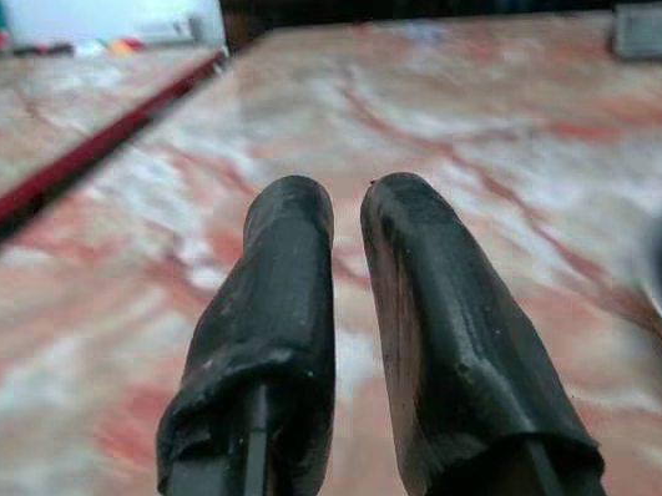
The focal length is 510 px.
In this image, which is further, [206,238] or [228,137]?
[228,137]

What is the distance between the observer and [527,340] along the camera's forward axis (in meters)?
0.063

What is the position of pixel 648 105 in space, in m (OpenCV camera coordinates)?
(0.285, -0.128, 0.451)

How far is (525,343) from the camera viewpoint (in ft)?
0.205

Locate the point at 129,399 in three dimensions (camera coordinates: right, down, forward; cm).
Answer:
(-8.9, 6.7, 22.1)

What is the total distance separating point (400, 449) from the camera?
0.236 feet

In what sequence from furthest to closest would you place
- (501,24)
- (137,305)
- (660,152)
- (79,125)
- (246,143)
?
(501,24) > (79,125) > (246,143) > (660,152) > (137,305)

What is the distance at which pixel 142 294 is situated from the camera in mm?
284

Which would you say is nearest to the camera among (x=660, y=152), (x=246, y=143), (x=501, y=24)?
(x=660, y=152)

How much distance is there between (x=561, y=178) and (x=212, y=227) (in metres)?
0.243

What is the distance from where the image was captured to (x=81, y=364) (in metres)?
0.244

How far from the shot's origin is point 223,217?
351 mm

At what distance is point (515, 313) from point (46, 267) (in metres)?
0.329

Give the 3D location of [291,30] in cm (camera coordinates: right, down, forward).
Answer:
(-7.5, -40.6, 94.6)

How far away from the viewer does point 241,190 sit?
0.384 meters

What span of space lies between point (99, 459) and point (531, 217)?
26.6cm

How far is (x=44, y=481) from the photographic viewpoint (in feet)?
0.629

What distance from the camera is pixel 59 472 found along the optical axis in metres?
0.194

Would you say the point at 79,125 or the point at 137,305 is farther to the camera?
the point at 79,125

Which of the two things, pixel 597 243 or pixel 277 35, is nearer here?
pixel 597 243

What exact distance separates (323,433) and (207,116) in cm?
52.9

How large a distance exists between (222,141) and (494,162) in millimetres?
250

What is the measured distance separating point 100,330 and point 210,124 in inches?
12.36
